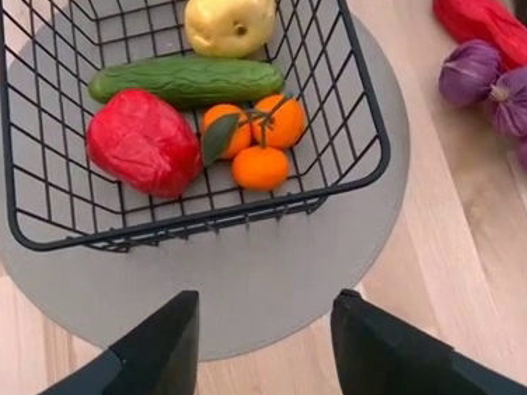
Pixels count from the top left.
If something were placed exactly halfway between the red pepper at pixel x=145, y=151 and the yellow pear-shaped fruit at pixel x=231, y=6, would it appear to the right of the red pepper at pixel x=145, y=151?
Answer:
Yes.
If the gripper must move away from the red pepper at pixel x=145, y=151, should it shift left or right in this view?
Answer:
Right.
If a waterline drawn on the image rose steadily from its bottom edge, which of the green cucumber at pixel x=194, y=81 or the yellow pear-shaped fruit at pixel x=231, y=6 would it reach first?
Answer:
The green cucumber.
